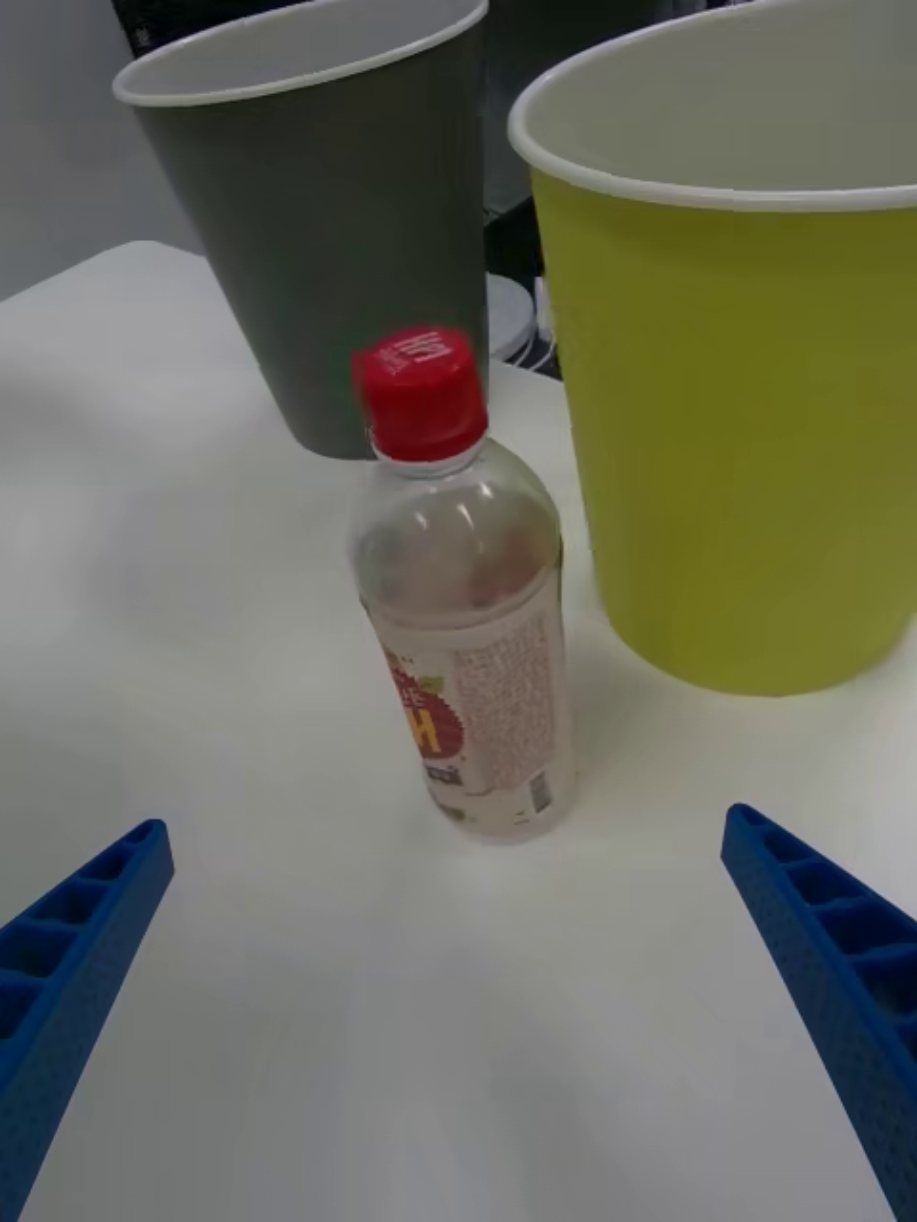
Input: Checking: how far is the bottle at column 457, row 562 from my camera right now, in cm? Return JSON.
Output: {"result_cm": 20.9}
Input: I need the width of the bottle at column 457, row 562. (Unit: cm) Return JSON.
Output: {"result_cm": 6.0}
